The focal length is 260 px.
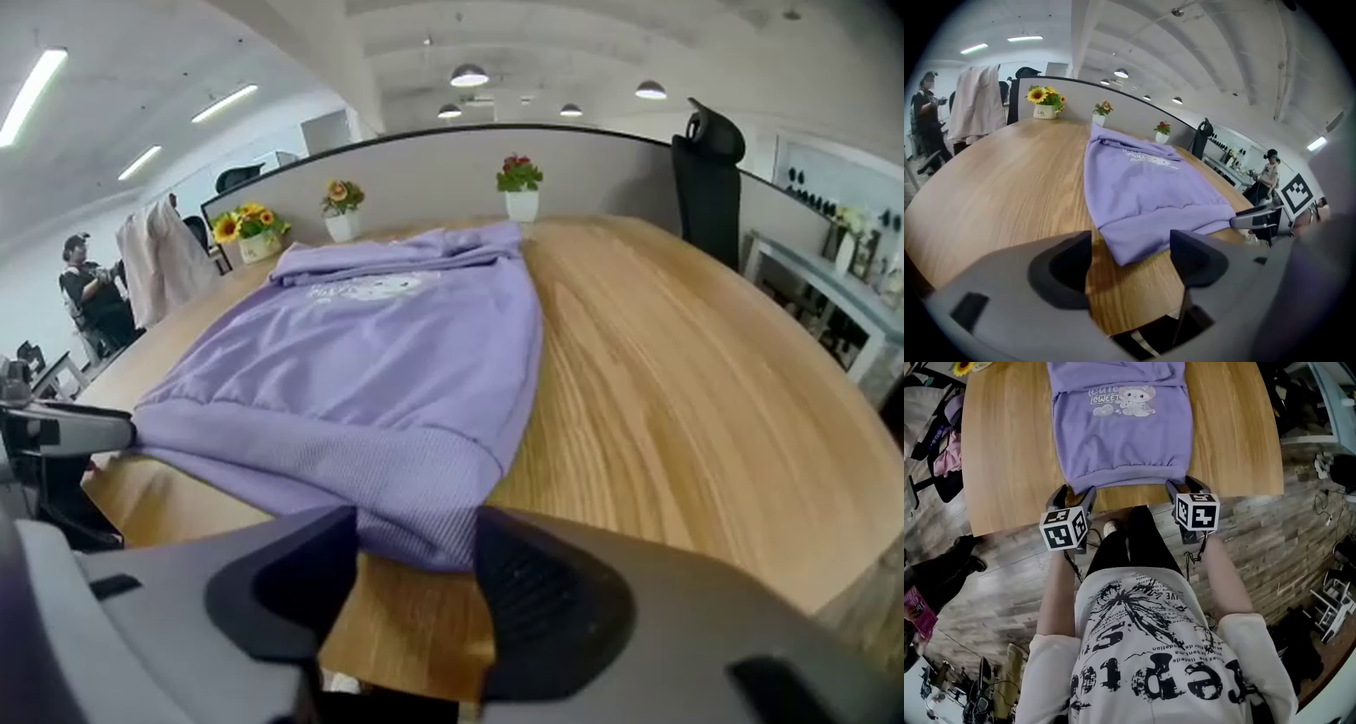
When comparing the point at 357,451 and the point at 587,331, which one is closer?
the point at 357,451

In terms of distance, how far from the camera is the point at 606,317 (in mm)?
231

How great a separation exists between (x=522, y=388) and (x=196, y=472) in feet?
0.645

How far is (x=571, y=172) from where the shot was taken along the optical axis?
28.02 inches

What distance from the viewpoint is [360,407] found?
0.425 feet

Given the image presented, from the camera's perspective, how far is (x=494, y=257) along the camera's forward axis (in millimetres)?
323

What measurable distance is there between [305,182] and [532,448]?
0.911m

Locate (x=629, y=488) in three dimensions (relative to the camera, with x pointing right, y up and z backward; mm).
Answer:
(91, -61, -113)

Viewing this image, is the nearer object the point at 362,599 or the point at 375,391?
the point at 362,599

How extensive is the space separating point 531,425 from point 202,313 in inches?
22.97

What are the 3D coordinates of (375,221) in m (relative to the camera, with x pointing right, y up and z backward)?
(-0.225, 0.441, -0.740)

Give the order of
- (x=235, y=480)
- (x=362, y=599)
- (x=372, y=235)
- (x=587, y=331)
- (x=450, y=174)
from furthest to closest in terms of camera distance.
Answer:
(x=450, y=174) > (x=372, y=235) > (x=587, y=331) > (x=235, y=480) > (x=362, y=599)

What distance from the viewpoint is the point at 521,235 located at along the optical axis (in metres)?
0.387

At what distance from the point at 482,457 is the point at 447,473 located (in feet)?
0.056

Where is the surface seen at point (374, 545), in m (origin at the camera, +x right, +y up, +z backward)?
(-0.032, -0.078, -0.094)

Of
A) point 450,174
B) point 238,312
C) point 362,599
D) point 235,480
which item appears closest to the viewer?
point 362,599

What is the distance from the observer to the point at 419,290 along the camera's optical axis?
277mm

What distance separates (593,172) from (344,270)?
86.1 centimetres

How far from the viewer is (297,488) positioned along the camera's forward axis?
104mm

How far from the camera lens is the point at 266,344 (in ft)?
0.579

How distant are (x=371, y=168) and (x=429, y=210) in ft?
0.706

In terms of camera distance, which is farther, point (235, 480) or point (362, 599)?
point (235, 480)

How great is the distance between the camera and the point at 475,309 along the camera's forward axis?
191 millimetres
